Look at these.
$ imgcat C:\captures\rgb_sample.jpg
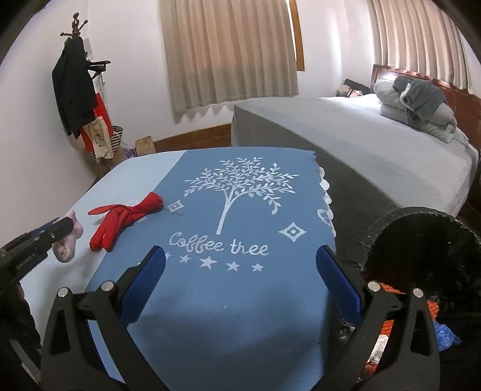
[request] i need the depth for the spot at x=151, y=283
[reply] Approximately 87 millimeters
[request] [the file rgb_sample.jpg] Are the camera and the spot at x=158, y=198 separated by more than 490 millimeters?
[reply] No
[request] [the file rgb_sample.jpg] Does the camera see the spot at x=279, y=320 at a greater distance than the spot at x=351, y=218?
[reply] No
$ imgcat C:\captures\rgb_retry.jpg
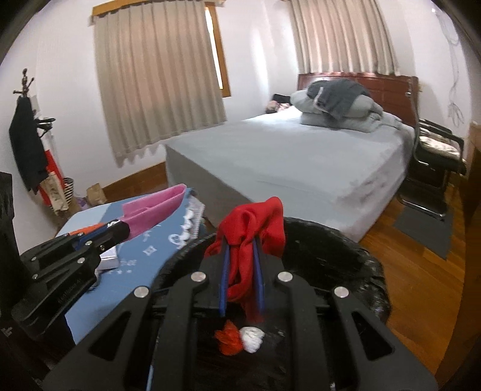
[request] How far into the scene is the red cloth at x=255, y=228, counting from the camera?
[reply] Approximately 117 millimeters
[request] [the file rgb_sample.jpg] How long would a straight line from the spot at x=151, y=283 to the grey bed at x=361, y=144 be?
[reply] Approximately 694 millimeters
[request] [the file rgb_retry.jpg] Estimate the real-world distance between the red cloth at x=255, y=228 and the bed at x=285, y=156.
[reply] Approximately 726 millimeters
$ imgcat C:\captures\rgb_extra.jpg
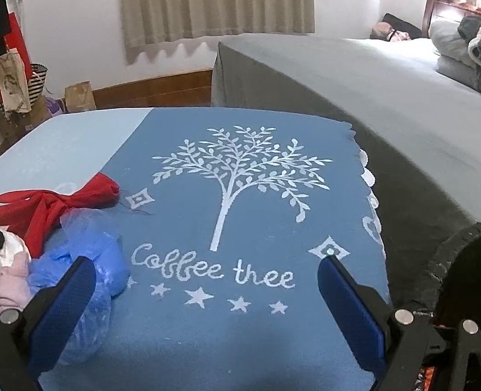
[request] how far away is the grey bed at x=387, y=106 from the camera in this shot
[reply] Approximately 600 millimeters
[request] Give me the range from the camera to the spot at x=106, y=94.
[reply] Approximately 1856 millimeters
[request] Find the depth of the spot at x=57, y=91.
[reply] Approximately 1701 millimeters
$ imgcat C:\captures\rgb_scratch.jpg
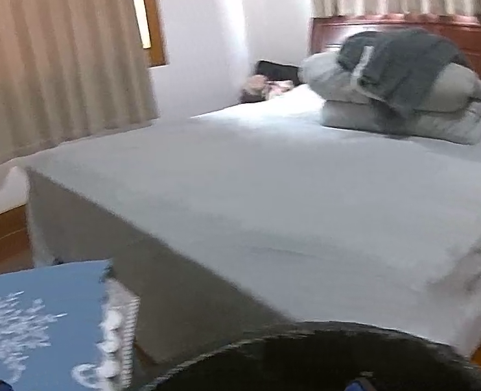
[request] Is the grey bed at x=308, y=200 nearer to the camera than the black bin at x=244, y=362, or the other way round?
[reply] The black bin
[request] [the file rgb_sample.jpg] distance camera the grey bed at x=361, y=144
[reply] Approximately 536 millimeters
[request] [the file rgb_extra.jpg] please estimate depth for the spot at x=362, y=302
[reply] Approximately 80 millimeters
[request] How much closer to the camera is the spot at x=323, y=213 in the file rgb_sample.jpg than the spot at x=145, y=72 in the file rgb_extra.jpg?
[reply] 1632 millimeters
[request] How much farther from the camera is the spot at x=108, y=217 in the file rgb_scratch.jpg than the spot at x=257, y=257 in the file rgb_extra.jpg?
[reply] 728 millimeters
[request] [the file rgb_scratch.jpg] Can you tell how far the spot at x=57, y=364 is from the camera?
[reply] Approximately 325 millimeters
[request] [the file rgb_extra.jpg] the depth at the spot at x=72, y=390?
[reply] Approximately 120 millimeters
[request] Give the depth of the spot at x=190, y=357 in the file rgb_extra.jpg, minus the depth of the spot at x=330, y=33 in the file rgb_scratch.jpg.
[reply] -2445 millimeters
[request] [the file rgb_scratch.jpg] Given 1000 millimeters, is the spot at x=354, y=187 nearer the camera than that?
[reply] Yes
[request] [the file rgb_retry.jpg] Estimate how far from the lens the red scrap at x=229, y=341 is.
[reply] Approximately 279 millimeters
